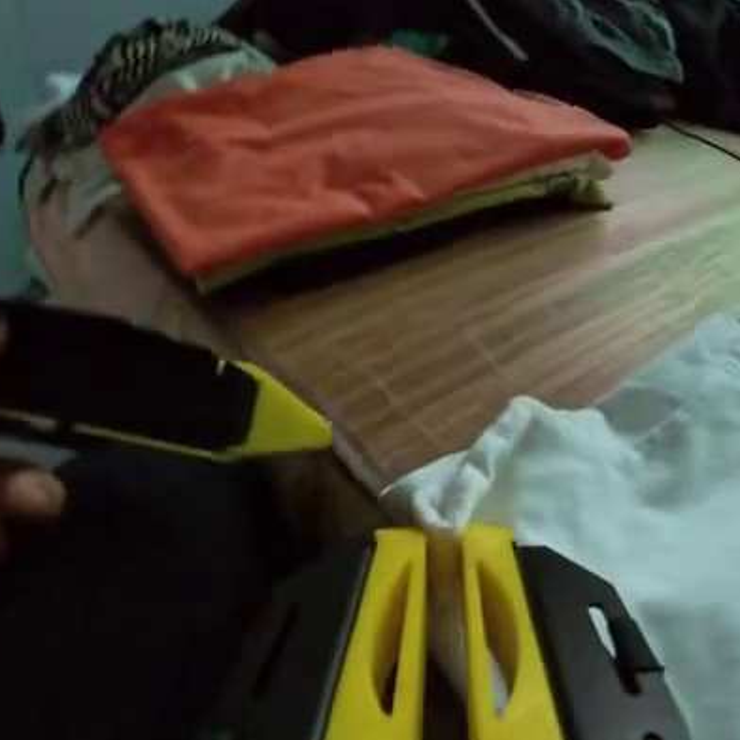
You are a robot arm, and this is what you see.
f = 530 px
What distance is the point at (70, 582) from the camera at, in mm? 201
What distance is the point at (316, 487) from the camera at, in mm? 280
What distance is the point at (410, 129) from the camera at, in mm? 449
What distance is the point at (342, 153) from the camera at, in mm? 427
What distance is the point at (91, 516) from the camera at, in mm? 229
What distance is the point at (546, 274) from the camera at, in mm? 392
